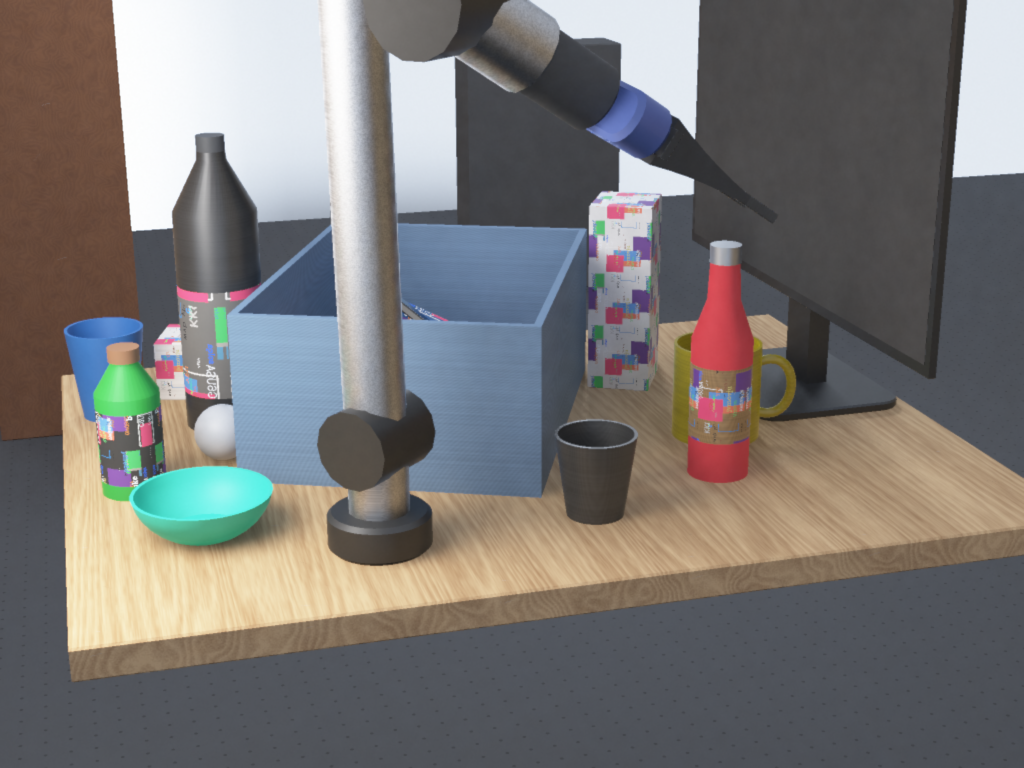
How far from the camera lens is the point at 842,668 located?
280.1 cm

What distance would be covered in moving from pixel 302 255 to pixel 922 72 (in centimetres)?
67.3

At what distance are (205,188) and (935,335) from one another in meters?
0.737

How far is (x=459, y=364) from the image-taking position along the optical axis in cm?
148.1

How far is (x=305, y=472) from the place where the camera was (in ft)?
5.053

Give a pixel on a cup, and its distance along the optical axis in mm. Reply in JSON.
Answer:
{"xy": [595, 468], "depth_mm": 1423}

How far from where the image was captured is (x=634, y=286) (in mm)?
1770

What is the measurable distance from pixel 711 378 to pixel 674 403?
0.482 feet

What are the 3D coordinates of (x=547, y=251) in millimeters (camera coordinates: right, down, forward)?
(41, -154, 1839)

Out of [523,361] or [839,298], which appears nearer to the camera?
[523,361]

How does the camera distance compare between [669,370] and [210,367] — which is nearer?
[210,367]

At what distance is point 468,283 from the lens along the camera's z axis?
6.122 ft

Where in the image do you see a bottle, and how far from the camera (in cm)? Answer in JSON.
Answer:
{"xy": [212, 270], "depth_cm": 162.2}

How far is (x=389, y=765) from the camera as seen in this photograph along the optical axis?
98.94 inches

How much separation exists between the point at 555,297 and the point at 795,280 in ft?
1.156

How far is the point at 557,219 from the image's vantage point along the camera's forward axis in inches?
202.50

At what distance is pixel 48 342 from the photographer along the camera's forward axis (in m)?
3.858

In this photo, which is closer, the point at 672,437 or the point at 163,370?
the point at 672,437

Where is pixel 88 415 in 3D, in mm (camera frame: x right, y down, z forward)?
(-459, 34, 1719)
